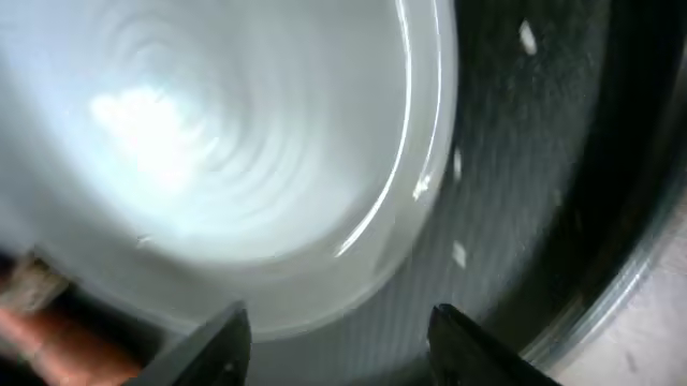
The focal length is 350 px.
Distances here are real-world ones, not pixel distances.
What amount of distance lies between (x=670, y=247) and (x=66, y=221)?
0.795ft

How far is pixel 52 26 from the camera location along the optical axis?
122 mm

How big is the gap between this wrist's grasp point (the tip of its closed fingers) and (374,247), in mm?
37

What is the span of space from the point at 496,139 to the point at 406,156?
0.085 ft

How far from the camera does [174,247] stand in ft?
0.513

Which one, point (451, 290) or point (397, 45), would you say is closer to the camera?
point (397, 45)

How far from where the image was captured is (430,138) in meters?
0.104

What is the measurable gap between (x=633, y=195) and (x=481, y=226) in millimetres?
41

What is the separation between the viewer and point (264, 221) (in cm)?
13.4

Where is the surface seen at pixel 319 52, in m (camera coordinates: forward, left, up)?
(0.101, 0.006, 0.041)

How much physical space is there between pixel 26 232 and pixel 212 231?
116 mm

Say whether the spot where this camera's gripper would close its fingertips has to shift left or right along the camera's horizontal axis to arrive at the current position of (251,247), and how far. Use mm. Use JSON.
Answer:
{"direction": "left", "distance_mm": 36}

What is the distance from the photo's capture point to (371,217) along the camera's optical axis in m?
0.121

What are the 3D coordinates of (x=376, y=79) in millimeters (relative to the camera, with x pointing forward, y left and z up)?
(100, -10, 32)

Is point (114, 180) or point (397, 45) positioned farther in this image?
point (114, 180)

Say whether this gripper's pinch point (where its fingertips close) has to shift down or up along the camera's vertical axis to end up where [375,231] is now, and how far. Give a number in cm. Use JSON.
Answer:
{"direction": "up", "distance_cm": 2.1}

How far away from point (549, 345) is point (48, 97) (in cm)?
21.3

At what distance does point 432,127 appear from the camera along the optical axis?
4.03 inches

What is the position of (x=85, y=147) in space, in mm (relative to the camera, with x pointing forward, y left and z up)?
(144, 106, 19)

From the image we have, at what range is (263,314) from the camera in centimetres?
16.0

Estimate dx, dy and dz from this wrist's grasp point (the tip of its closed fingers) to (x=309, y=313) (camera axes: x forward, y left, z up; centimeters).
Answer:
(5.6, 1.3, -1.8)

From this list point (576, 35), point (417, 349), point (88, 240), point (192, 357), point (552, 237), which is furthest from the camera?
point (88, 240)

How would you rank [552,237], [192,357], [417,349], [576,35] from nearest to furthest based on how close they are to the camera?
1. [192,357]
2. [576,35]
3. [552,237]
4. [417,349]

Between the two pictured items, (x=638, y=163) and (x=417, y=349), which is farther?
(x=417, y=349)

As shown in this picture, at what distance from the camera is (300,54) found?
10.2cm

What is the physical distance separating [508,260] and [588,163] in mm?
38

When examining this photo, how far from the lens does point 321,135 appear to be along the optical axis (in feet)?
0.369
